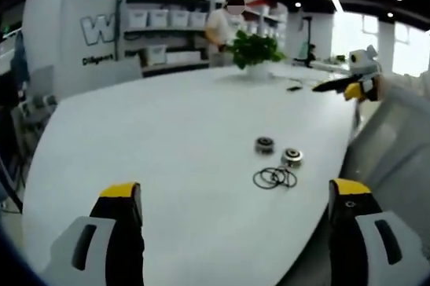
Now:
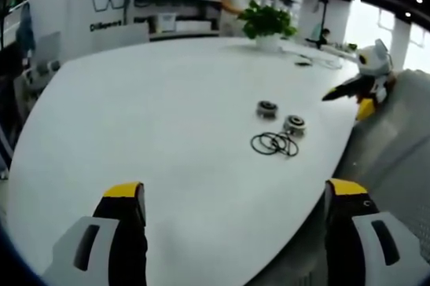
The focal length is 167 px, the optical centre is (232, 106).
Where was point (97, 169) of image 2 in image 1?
hidden
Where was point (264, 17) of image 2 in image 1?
[252, 46]
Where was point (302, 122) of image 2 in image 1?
[298, 154]
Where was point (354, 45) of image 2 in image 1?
[342, 56]
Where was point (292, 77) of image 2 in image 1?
[284, 105]
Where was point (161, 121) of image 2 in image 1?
[167, 166]
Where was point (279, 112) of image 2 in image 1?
[276, 146]
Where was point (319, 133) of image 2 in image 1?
[315, 159]
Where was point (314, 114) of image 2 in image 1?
[308, 141]
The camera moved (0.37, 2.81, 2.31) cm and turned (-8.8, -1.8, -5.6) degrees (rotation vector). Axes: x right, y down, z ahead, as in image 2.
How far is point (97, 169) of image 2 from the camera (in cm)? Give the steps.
In image 1: hidden, so can't triangulate
Depth ≈ 15.5 cm
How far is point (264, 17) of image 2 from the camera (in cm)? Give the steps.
In image 1: (252, 46)
Lens distortion: too large to triangulate
Depth ≈ 81.8 cm
